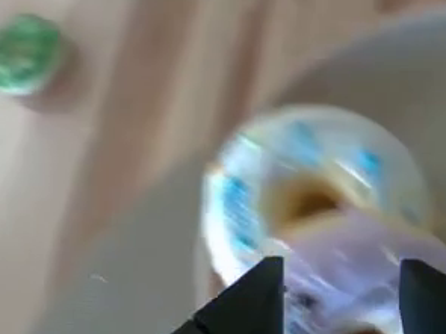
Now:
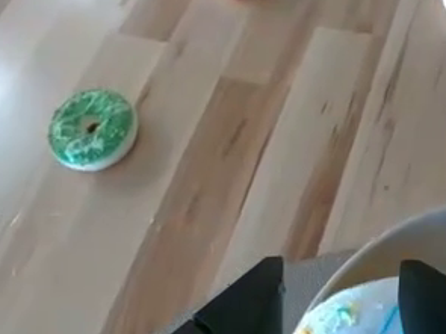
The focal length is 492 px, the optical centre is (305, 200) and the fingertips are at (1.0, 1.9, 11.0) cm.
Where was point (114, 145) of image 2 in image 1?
[46, 63]
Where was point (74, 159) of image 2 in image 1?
[12, 83]
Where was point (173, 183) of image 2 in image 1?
[104, 90]
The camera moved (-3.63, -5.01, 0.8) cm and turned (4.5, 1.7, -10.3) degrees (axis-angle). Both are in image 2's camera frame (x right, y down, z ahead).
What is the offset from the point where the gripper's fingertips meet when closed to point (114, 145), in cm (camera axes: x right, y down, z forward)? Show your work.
Match in image 1: (46, 63)
Lens distortion: small
Without the rotation = (46, 63) rotated by (-4.5, -1.7, 10.3) degrees = (58, 57)
Shift in y = 57 - 145 = -88 px
Pixels from centre = 57 - 200 = -143 px
Depth = (focal length * move down - pixels from centre * move ahead) / shift = (492 * (-5.01) - (-143) * 0.8) / (-88) = (-2464.92 - (-114.4)) / (-88) = -2350.52 / (-88) = 26.7 cm
Right of the camera = (x - centre x) * depth / focal length = (114 - 305) * 26.7 / 492 = -10.4 cm
Down from the camera = (y - centre y) * depth / focal length = (145 - 200) * 26.7 / 492 = -3.0 cm
From the fingertips = (right, down, depth) - fingertips = (-10.4, -3.0, 26.7) - (1.0, 1.9, 11.0) = (-11.4, -4.9, 15.7) cm
Would the fingertips close on that exact spot? no
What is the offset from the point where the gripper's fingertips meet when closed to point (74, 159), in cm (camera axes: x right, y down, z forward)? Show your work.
Match in image 1: (12, 83)
Lens distortion: small
Without the rotation = (12, 83) rotated by (-4.5, -1.7, 10.3) degrees = (20, 70)
Shift in y = 70 - 159 = -89 px
Pixels from centre = 70 - 200 = -130 px
Depth = (focal length * move down - pixels from centre * move ahead) / shift = (492 * (-5.01) - (-130) * 0.8) / (-89) = (-2464.92 - (-104)) / (-89) = -2360.92 / (-89) = 26.5 cm
Right of the camera ≈ -12.6 cm
Down from the camera ≈ -2.2 cm
From the fingertips = (right, down, depth) - fingertips = (-12.6, -2.2, 26.5) - (1.0, 1.9, 11.0) = (-13.6, -4.1, 15.5) cm
Would the fingertips close on that exact spot? no
